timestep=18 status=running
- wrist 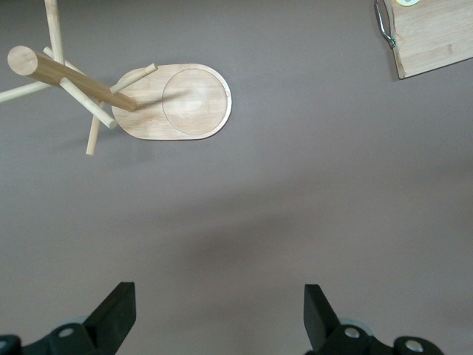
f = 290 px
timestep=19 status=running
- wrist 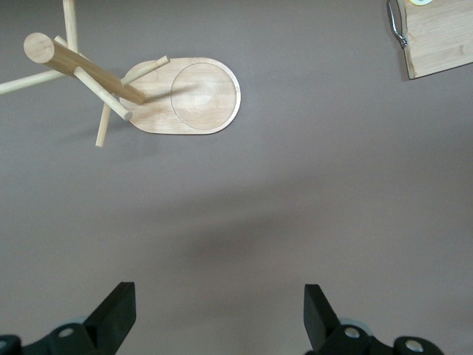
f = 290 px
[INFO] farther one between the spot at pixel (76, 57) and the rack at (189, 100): the rack at (189, 100)
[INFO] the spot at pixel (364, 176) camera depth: 57.0 cm
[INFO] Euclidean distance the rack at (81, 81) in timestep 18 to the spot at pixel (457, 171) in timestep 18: 68.4 cm
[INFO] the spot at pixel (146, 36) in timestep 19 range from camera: 50.8 cm
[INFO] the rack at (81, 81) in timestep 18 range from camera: 31.3 cm
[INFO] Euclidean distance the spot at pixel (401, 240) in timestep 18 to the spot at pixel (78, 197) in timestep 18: 65.5 cm
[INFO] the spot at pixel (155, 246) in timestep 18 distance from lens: 56.8 cm
